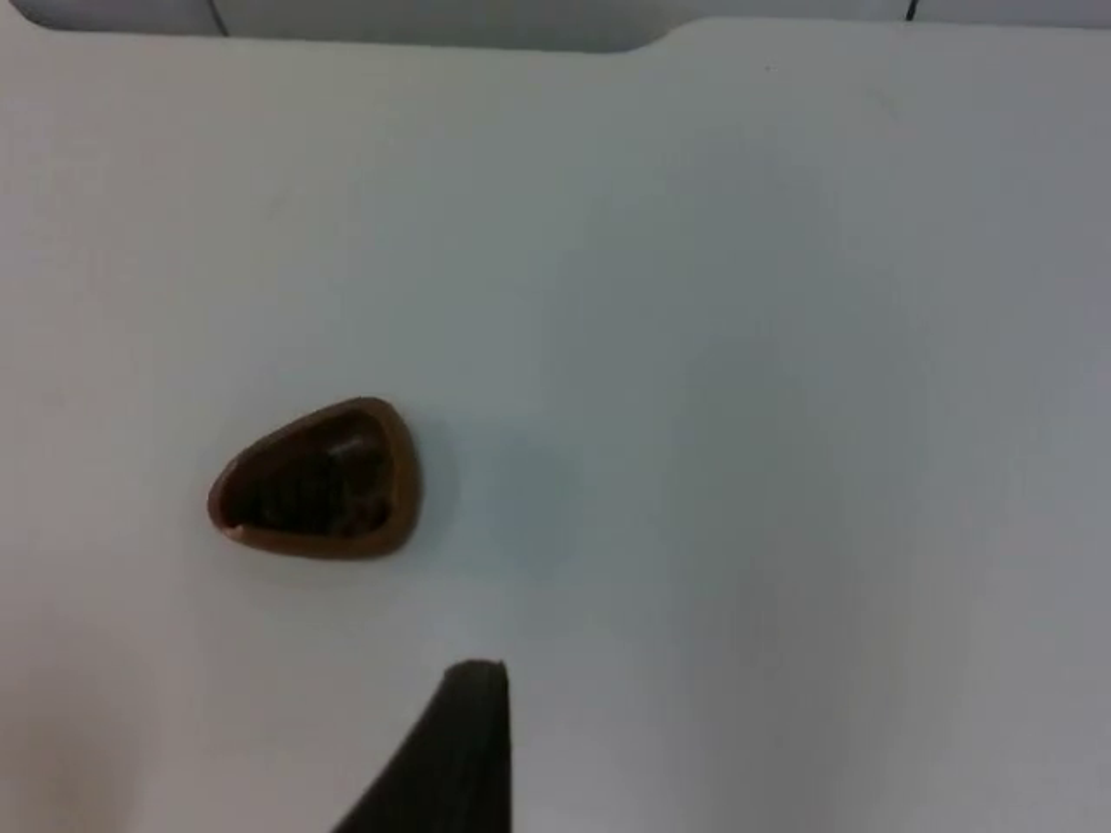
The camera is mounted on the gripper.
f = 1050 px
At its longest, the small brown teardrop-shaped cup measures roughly 9.5 cm.
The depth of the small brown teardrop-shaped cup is 48.5 cm.
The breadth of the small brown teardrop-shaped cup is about 6.7 cm.
